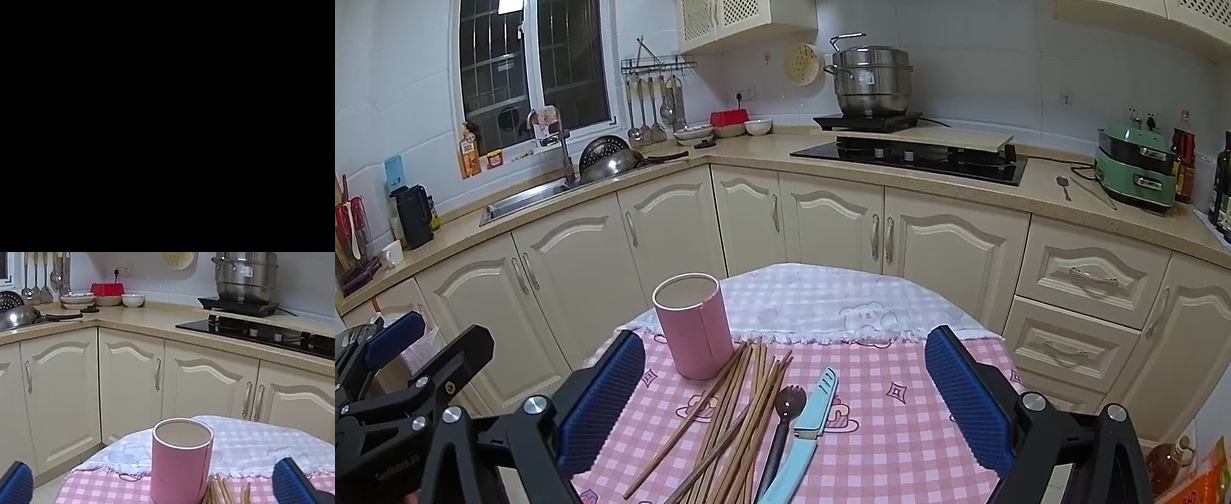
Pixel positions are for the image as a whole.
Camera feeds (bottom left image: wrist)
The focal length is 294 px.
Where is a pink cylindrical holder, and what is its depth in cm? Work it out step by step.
Location: (181, 470)
Opposite edges: (151, 464), (209, 466)
Apparent size = sqrt((209 - 151)^2 + (466 - 464)^2) = 58 px
Physical size ≈ 7.6 cm
Distance = focal length * physical size / apparent size = 294 * 7.6 / 58 = 38.5 cm
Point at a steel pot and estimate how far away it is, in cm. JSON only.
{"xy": [244, 273], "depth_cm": 110.6}
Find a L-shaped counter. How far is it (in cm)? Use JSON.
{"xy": [130, 323], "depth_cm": 128.1}
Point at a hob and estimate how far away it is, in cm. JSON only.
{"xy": [273, 338], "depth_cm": 101.3}
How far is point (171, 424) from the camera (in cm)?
41.1
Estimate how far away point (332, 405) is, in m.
0.824
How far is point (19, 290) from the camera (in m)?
1.598
